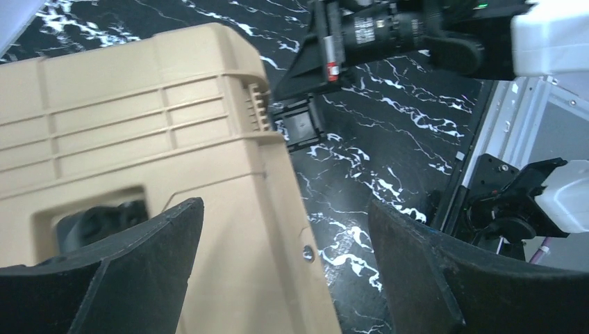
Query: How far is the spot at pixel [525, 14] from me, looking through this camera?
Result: Looks like 22 centimeters.
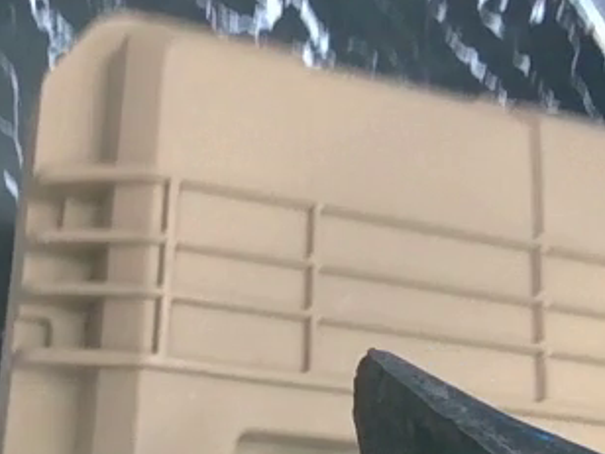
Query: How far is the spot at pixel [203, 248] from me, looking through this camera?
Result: Looks like 25 centimeters.
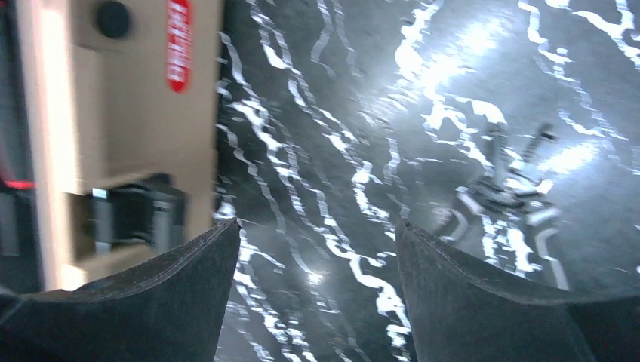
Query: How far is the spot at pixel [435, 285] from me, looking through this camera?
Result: Looks like 10 centimeters.
